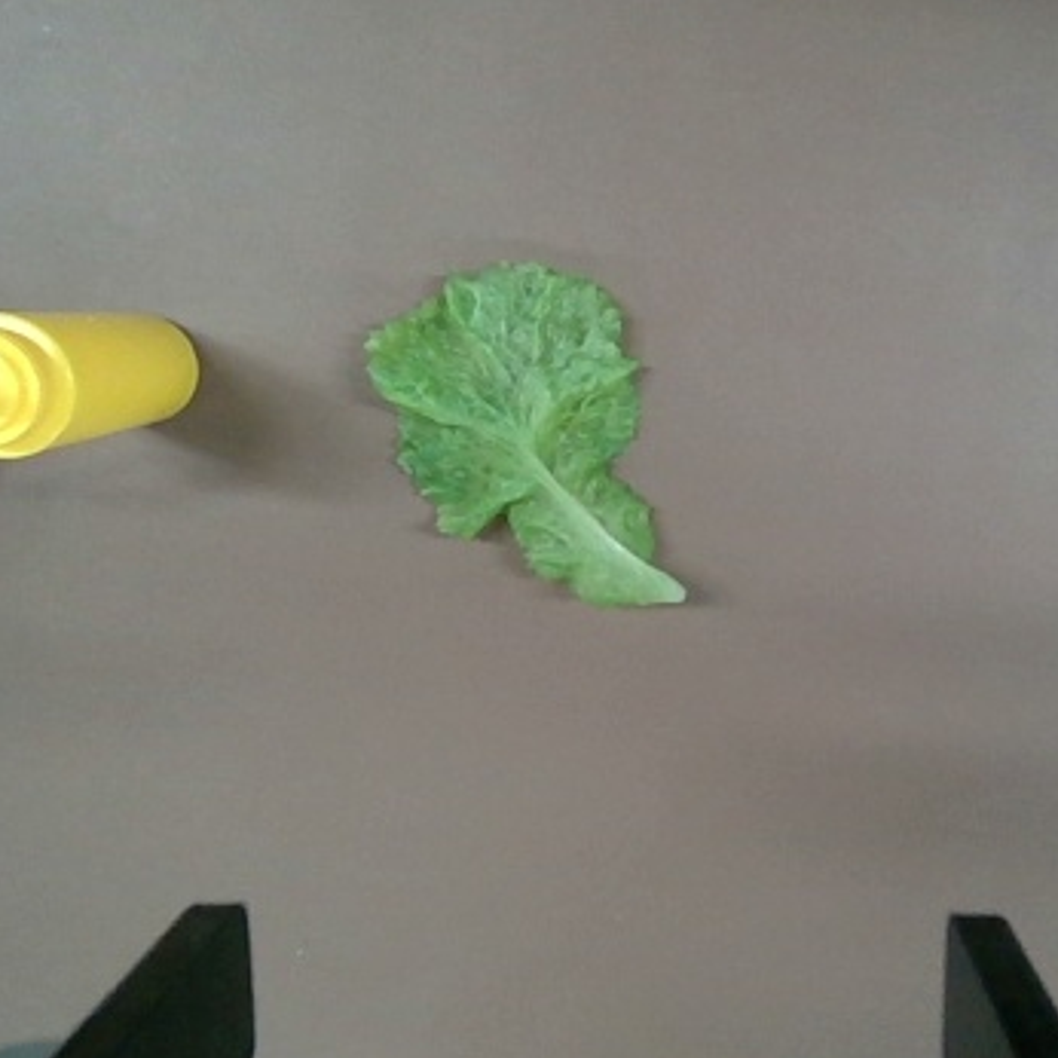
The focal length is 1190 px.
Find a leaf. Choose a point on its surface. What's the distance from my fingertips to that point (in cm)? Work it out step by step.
Where the fingertips would meet: pixel (608, 940), depth ~ 16.4 cm
Leaf: pixel (506, 374), depth ~ 51.5 cm
Forward = object depth - fingertip depth = 51.5 - 16.4 = 35.1 cm
Right of the fingertips ~ -6.8 cm
Down from the fingertips ~ -11.8 cm
Straight-line distance = sqrt(forward**2 + right**2 + down**2) = sqrt(35.1**2 + (-6.8)**2 + (-11.8)**2) = 37.6 cm
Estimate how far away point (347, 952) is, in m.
0.57
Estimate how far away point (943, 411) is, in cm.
55.1
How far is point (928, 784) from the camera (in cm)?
57.8
